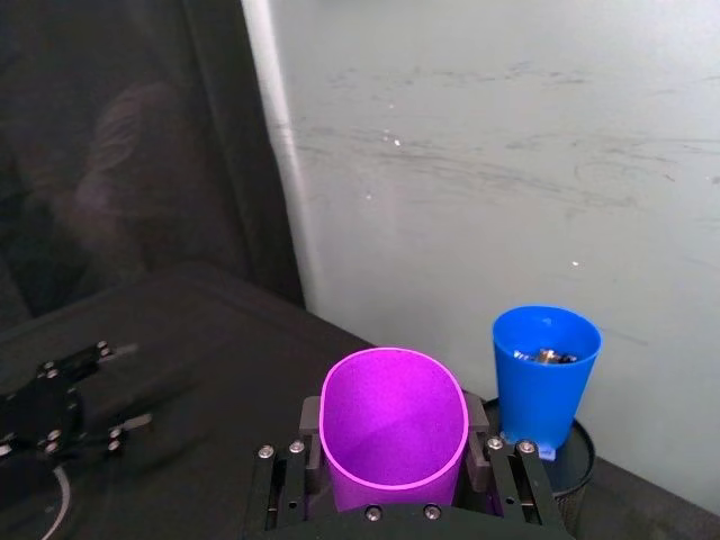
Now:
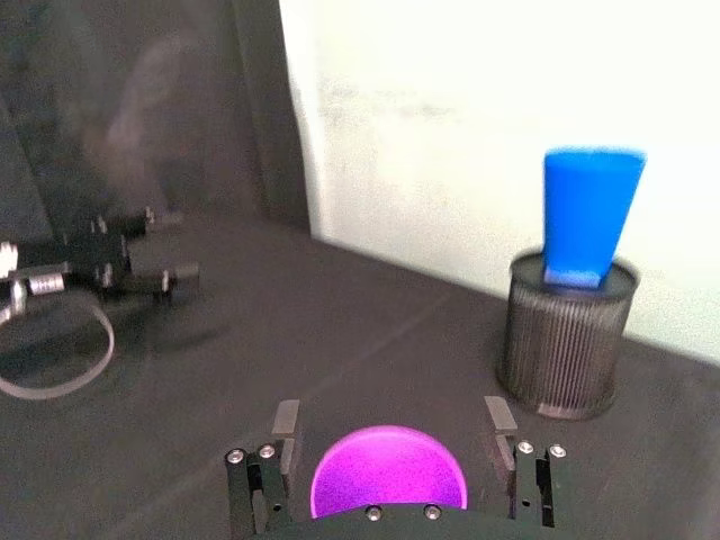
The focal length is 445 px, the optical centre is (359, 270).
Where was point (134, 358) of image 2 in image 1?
[96, 491]
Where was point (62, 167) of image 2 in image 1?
[30, 239]
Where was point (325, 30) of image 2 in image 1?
[298, 68]
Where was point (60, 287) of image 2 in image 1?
[4, 453]
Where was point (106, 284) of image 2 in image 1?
[51, 450]
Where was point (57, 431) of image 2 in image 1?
out of view
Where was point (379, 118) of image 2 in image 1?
[358, 160]
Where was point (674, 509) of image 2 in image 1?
out of view
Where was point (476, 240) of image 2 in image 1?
[460, 288]
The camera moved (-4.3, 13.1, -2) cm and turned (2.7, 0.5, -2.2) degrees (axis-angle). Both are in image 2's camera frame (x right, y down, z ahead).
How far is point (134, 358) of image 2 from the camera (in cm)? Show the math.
Match in image 1: (96, 491)
Lens distortion: small
With the camera's turn undone = (96, 491) rotated by (-2.7, -0.5, 2.2) degrees = (75, 508)
Disparity in y = 508 - 358 = 150 px
Pixels from centre = 508 - 270 = 238 px
Depth = (focal length * move down - pixels from centre * move ahead) / disparity = (445 * 13.1 - 238 * (-2)) / 150 = (5829.5 - (-476)) / 150 = 6305.5 / 150 = 42.0 cm
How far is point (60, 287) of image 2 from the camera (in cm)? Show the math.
Match in image 1: (4, 453)
Lens distortion: small
With the camera's turn undone = (4, 453) rotated by (-2.7, -0.5, 2.2) degrees = (-17, 465)
Disparity in y = 465 - 287 = 178 px
Pixels from centre = 465 - 270 = 195 px
Depth = (focal length * move down - pixels from centre * move ahead) / disparity = (445 * 13.1 - 195 * (-2)) / 178 = (5829.5 - (-390)) / 178 = 6219.5 / 178 = 34.9 cm
